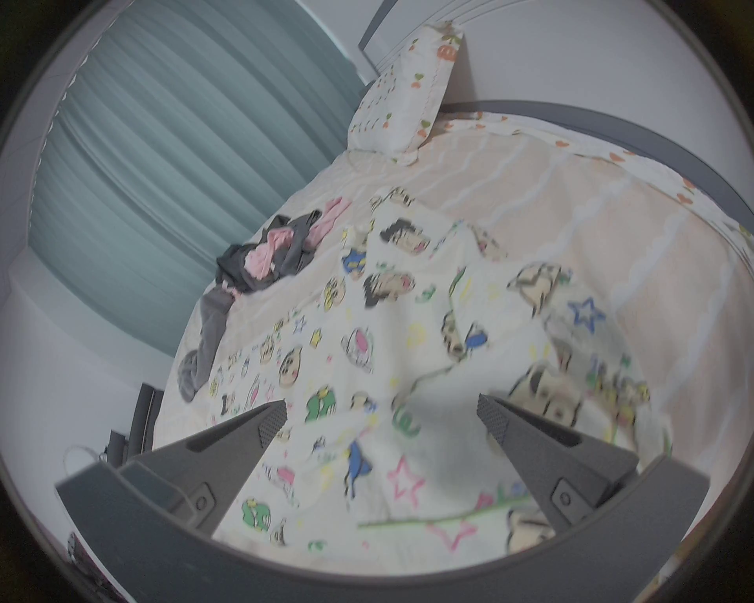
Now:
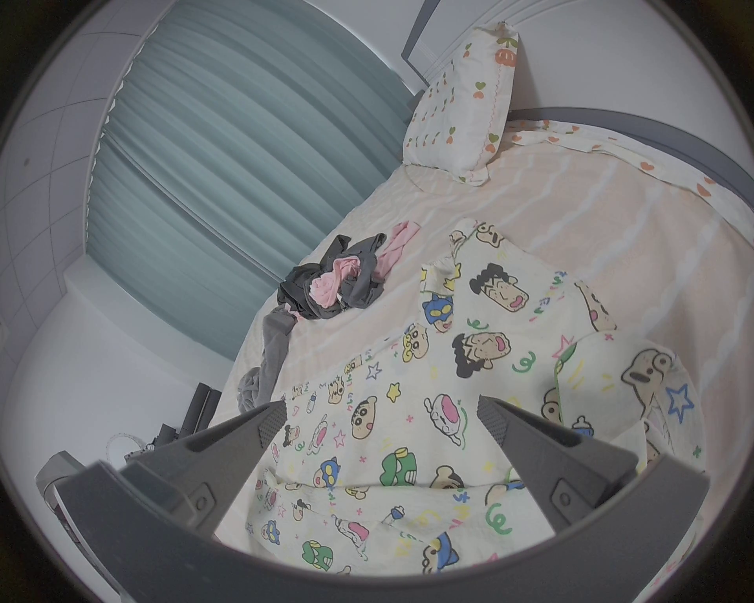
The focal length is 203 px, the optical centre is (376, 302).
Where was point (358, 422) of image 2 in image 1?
[285, 372]
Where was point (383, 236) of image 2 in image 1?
[318, 212]
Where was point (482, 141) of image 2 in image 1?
[415, 126]
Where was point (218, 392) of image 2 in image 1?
[161, 391]
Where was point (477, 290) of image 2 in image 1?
[386, 240]
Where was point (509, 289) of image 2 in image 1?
[414, 237]
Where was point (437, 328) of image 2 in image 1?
[353, 276]
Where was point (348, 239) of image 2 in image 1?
[287, 219]
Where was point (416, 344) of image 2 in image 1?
[335, 293]
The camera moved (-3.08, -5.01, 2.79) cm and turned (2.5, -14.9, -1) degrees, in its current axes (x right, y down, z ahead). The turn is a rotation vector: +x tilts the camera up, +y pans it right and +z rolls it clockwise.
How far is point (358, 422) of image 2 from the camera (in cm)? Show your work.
Match in image 1: (285, 372)
Lens distortion: too large to triangulate
Depth by eye: about 23.5 cm
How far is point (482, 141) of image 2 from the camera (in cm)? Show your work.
Match in image 1: (415, 126)
Lens distortion: too large to triangulate
Depth by eye: about 33.2 cm
